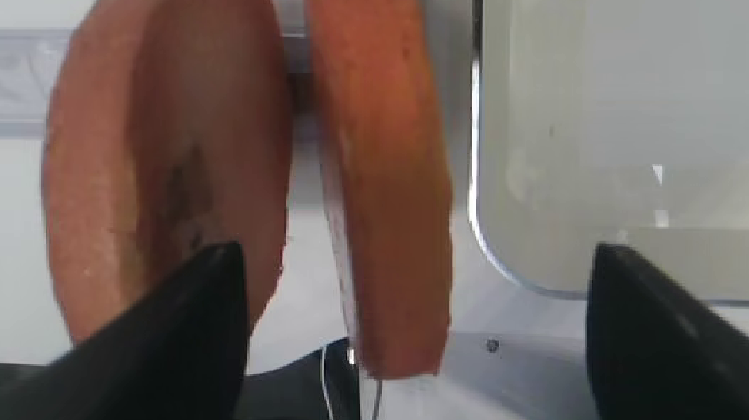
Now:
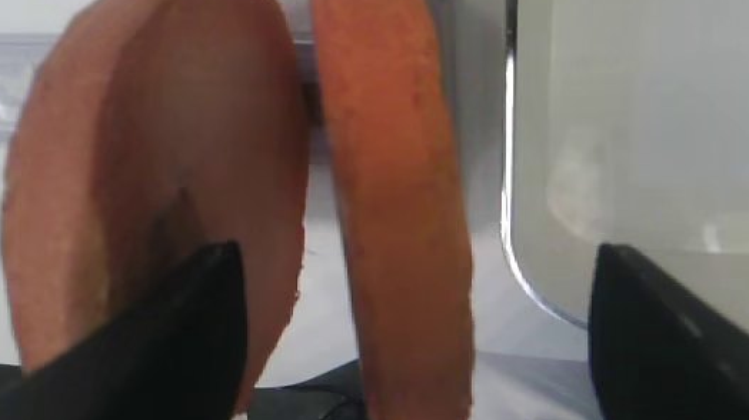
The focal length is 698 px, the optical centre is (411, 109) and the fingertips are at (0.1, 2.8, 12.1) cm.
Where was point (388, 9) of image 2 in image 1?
out of view
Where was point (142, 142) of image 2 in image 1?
[165, 97]
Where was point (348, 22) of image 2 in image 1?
out of view
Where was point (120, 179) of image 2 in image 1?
[149, 126]
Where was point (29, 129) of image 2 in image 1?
[69, 81]
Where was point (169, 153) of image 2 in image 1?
[185, 112]
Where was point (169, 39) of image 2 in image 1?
[186, 12]
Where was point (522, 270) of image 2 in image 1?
[485, 240]
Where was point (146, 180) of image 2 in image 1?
[167, 131]
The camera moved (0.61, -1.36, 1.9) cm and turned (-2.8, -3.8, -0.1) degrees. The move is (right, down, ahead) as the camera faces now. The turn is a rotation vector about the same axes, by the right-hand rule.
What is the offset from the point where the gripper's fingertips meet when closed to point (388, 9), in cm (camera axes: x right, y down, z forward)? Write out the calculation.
Same point in image 1: out of view, so can't triangulate
Depth ≈ 10.8 cm
Right of the camera = (x − centre x) × depth ÷ focal length = (388 − 411) × 10.8 ÷ 698 = -0.4 cm
Down from the camera = (y − centre y) × depth ÷ focal length = (9 − 109) × 10.8 ÷ 698 = -1.5 cm
Offset = (right, down, depth) − fingertips = (-0.4, -1.5, 10.8) − (0.1, 2.8, 12.1) = (-0.5, -4.3, -1.3) cm
Would the fingertips close on that exact spot? no
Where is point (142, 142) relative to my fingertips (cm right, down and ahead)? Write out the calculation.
Same point in image 1: (165, 97)
Lens distortion: small
With the camera's turn undone = (165, 97) rotated by (2.8, 3.8, 0.1) degrees = (216, 63)
Disparity in y = 63 − 142 = -79 px
Pixels from centre = 63 − 109 = -46 px
Depth = (focal length × move down − pixels from centre × move ahead) ÷ disparity = (698 × (-1.36) − (-46) × 1.9) ÷ (-79) = (-949.28 − (-87.4)) ÷ (-79) = -861.88 ÷ (-79) = 10.9 cm
Right of the camera = (x − centre x) × depth ÷ focal length = (142 − 411) × 10.9 ÷ 698 = -4.2 cm
Down from the camera = (y − centre y) × depth ÷ focal length = (142 − 109) × 10.9 ÷ 698 = 0.5 cm
Offset = (right, down, depth) − fingertips = (-4.2, 0.5, 10.9) − (0.1, 2.8, 12.1) = (-4.3, -2.3, -1.2) cm
Would the fingertips close on that exact spot? no
